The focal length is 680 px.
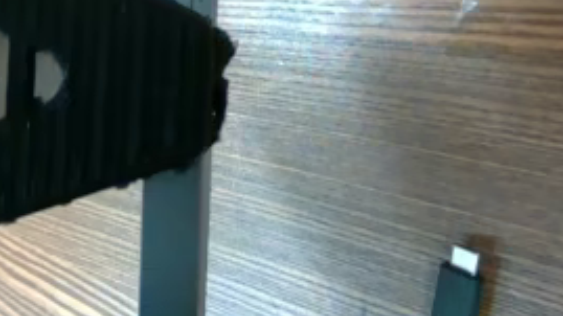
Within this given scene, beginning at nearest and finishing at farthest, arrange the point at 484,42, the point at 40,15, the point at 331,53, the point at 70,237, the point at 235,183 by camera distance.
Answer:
1. the point at 40,15
2. the point at 484,42
3. the point at 331,53
4. the point at 235,183
5. the point at 70,237

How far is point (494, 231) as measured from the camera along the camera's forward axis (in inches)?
7.65

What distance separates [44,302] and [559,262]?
0.235 m

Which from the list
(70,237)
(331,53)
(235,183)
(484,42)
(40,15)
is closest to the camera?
(40,15)

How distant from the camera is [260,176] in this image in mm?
238

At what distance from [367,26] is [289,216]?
68mm

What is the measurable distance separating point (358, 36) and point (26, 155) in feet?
0.523

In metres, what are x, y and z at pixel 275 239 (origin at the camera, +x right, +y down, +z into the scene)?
(-0.003, 0.028, 0.237)

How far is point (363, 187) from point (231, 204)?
54 millimetres

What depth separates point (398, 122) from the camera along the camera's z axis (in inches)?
8.15

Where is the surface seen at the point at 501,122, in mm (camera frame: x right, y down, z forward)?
(57, -10, 190)

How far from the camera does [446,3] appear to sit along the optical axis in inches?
7.69

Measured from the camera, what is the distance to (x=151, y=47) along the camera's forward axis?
0.068 m

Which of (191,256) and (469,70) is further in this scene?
(469,70)

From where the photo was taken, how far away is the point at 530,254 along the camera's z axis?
19.0 cm

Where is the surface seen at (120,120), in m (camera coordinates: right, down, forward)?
(-0.016, -0.004, 0.067)

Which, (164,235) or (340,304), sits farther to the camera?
(340,304)

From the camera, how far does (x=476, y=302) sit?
19.7cm

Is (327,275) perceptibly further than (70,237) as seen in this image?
No

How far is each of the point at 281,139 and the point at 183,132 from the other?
0.530 feet

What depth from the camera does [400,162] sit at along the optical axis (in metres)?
0.208

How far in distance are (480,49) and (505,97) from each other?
14mm

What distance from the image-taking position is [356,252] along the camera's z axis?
219mm
